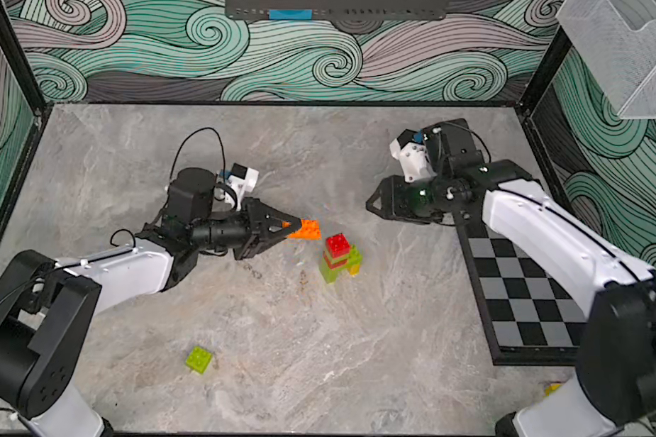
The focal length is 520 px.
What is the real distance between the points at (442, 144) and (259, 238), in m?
0.296
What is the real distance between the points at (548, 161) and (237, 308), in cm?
80.1
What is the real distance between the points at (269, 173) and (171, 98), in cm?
32.3
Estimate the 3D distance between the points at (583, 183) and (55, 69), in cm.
119.3
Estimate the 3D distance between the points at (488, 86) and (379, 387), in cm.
76.4
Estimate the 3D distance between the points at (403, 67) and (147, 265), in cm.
81.7
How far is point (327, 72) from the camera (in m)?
1.221
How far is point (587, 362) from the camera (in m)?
0.484
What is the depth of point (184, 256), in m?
0.698
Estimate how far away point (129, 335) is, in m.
0.881
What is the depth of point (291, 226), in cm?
82.3
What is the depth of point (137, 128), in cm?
119.4
